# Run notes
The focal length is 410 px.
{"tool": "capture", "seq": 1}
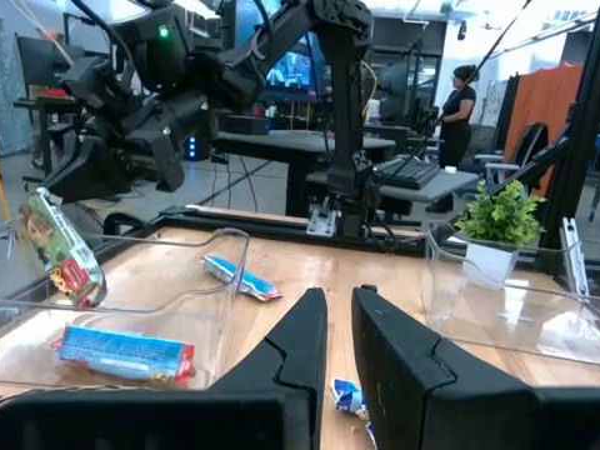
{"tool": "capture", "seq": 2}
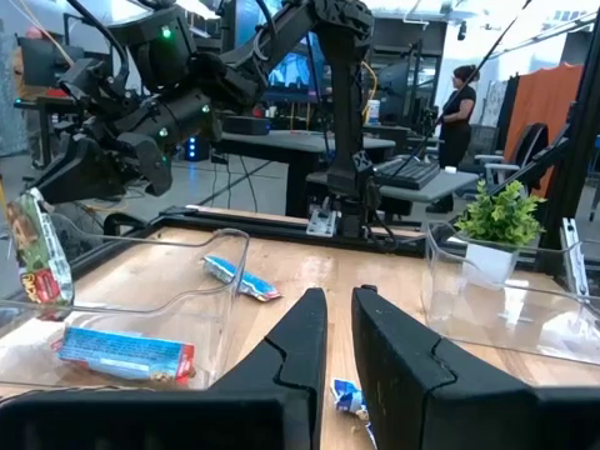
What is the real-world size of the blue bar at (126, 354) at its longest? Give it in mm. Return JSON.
{"value_mm": 114}
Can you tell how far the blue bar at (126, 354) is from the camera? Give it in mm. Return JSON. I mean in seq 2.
{"value_mm": 360}
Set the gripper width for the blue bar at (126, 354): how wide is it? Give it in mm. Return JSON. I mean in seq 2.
{"value_mm": 39}
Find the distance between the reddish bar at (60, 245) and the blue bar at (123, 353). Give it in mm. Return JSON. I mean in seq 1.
{"value_mm": 109}
